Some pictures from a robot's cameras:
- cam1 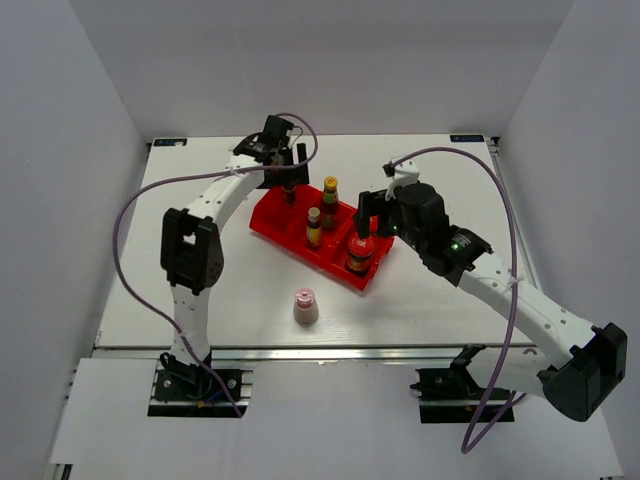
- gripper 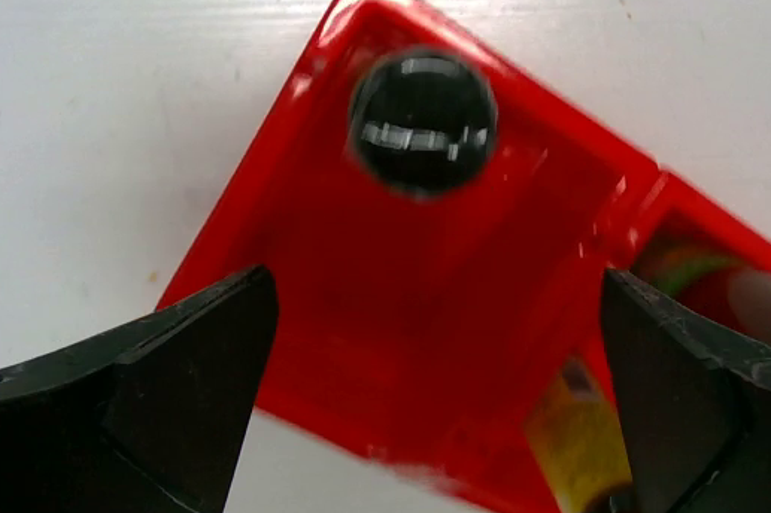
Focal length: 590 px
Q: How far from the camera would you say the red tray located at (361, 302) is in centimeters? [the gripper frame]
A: 27.9 cm
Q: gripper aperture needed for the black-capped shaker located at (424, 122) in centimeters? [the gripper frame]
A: 3.9 cm
